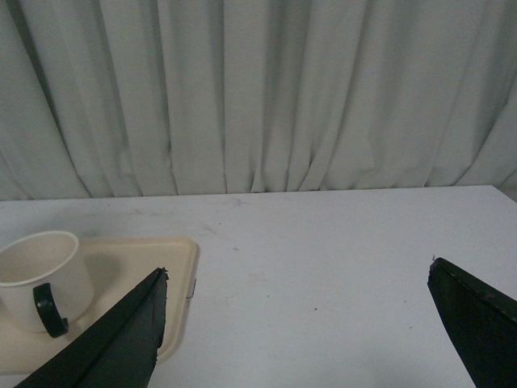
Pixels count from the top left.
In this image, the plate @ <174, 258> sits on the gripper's left.
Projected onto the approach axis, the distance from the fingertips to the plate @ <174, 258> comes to 30.9 cm.
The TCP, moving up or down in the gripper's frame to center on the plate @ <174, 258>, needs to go 26.1 cm down.
